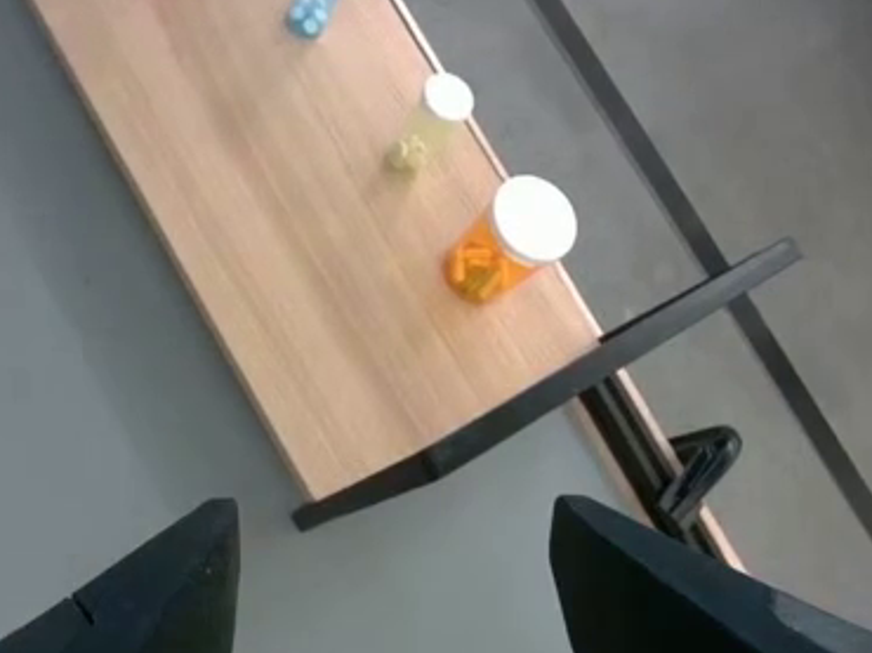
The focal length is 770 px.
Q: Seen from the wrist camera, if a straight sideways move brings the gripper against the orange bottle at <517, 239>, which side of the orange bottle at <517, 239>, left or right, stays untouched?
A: Right
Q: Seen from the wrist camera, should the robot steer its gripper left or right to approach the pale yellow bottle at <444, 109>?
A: Right
